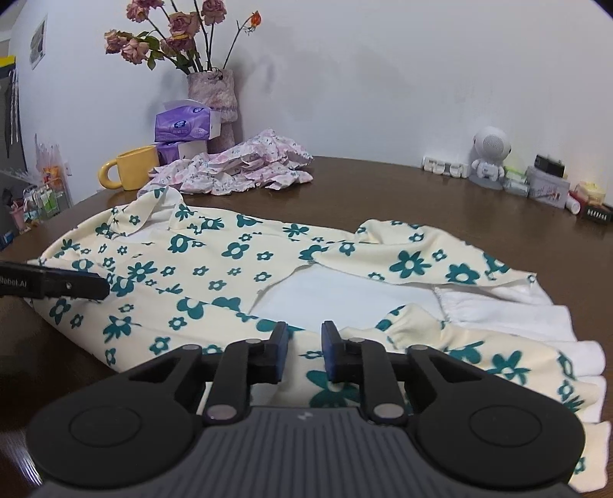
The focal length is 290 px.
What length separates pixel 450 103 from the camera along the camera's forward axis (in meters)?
0.522

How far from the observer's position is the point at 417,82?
526 millimetres

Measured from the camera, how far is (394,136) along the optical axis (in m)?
0.613

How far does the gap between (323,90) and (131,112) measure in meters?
0.768

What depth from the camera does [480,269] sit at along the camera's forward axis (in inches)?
8.43

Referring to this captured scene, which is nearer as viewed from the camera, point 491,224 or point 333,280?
point 333,280

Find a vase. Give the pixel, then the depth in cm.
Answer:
[214,92], 60.0 cm

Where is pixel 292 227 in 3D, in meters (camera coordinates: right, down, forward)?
(-0.015, -0.036, 0.320)

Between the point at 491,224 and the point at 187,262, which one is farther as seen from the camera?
the point at 491,224

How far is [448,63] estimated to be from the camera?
474 millimetres

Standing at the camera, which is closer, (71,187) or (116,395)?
(116,395)

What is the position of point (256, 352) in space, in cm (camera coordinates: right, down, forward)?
(-1.7, 3.2, 9.5)

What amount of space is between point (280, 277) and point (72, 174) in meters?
1.738

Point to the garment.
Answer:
(214, 264)

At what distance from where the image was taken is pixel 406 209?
1.270 feet

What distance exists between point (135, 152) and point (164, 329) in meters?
0.545

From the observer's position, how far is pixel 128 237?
313 millimetres

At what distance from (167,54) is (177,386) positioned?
0.801 meters

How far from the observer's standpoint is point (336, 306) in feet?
0.696
